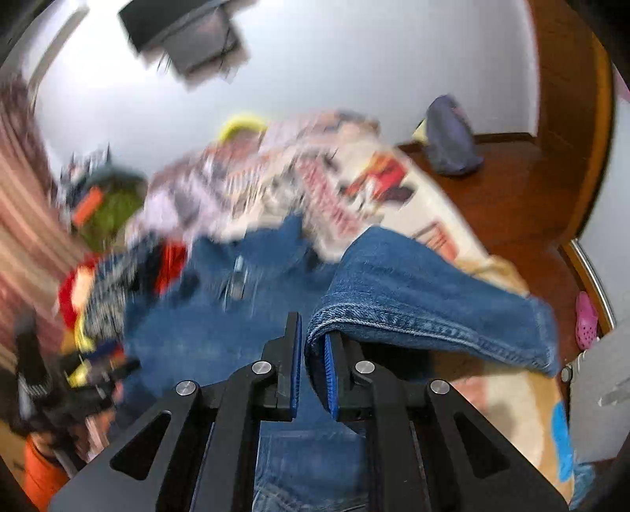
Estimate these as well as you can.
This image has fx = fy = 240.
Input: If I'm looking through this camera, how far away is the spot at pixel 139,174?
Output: approximately 1365mm
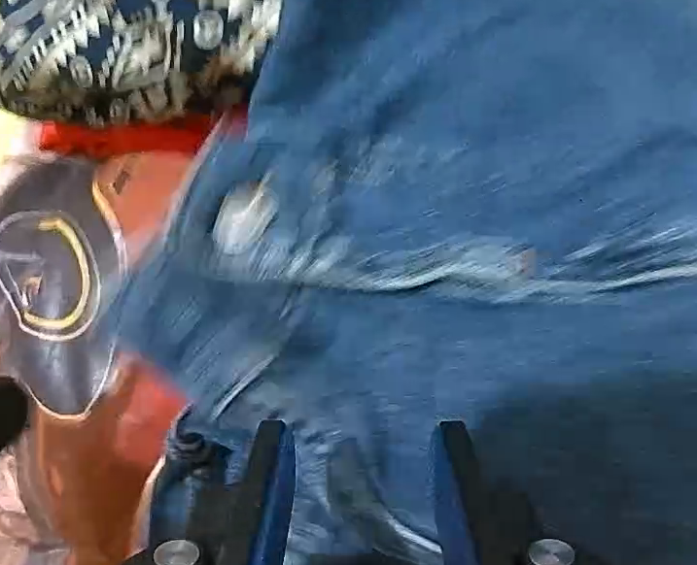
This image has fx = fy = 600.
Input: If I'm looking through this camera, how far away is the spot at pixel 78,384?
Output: approximately 258mm
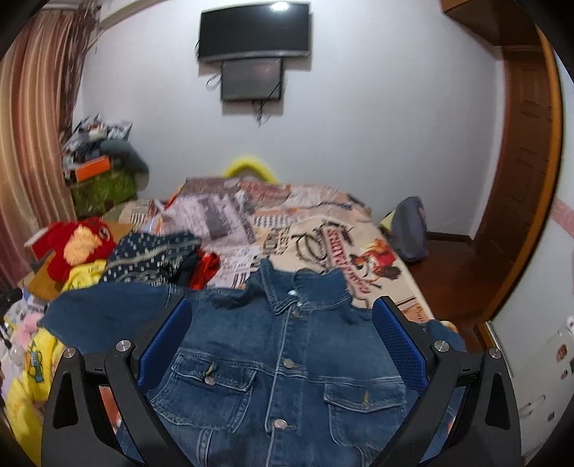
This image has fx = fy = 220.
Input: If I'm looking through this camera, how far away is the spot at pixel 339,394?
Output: approximately 236mm
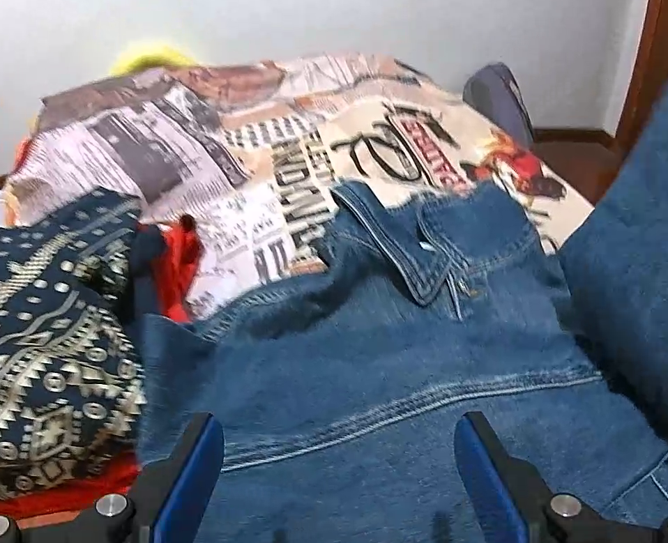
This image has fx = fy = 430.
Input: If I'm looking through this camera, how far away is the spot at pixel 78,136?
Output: approximately 466mm
